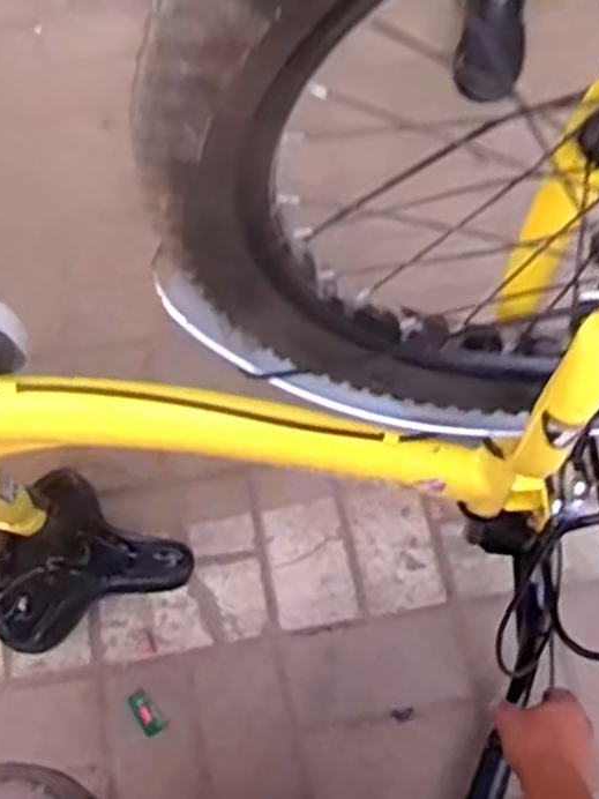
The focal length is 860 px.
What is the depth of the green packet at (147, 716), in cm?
92.7
